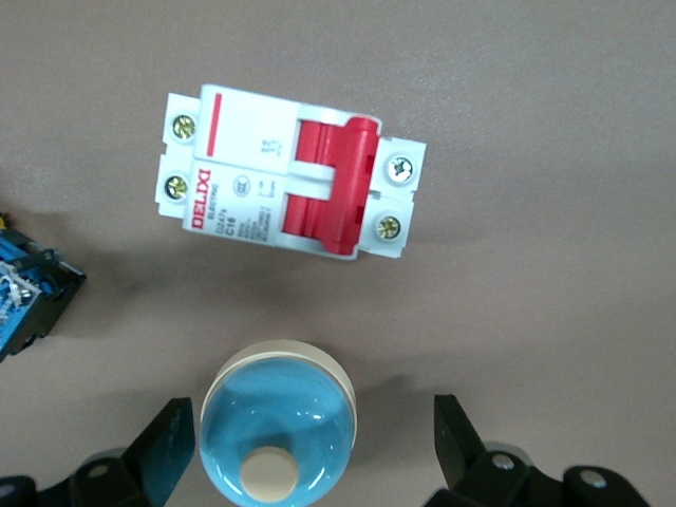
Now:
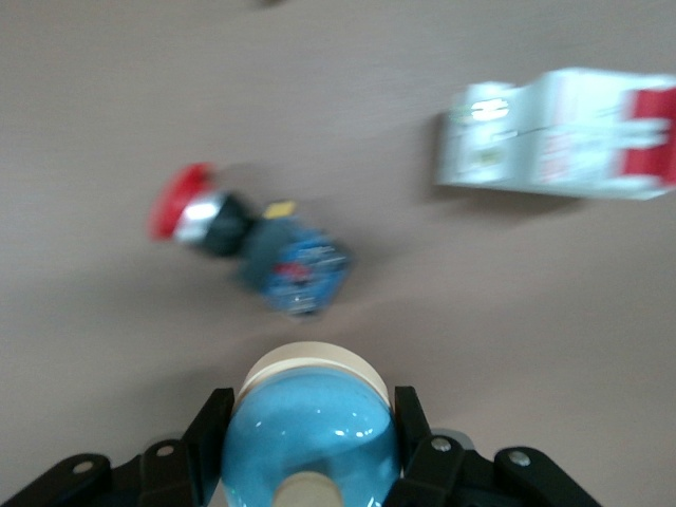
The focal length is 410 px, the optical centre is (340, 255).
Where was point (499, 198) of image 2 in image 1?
hidden
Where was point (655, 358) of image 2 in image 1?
hidden
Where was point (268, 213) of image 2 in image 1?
out of view
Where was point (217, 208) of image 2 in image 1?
out of view
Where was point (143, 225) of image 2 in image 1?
out of view
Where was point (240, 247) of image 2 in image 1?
out of view
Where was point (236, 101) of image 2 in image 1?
out of view
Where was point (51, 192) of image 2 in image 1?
out of view
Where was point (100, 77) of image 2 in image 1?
out of view
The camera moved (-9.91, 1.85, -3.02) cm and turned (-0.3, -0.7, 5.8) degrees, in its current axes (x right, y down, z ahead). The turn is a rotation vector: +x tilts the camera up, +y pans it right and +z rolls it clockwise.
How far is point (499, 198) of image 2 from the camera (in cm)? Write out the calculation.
Same point in image 1: hidden, so can't triangulate
Depth by eye ≈ 19.3 cm
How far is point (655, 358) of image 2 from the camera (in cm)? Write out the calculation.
Same point in image 1: hidden, so can't triangulate
Depth by eye ≈ 21.0 cm
